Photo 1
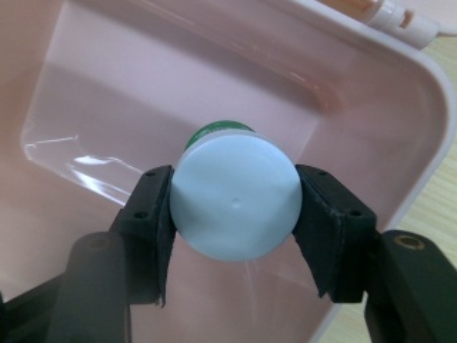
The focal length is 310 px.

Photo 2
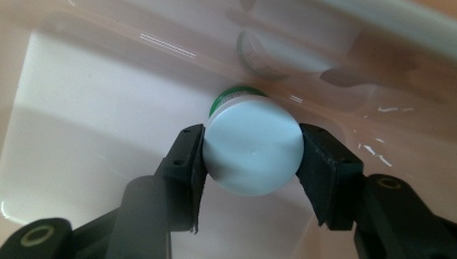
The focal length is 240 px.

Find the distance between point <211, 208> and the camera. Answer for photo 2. Around 159 millimeters.
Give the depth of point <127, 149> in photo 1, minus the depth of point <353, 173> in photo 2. 164 millimeters.
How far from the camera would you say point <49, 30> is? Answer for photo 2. Around 139 millimeters.
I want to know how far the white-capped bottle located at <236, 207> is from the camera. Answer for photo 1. Around 91 millimeters.
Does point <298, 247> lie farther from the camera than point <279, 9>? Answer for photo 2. Yes.
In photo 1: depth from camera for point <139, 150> Around 236 millimeters.
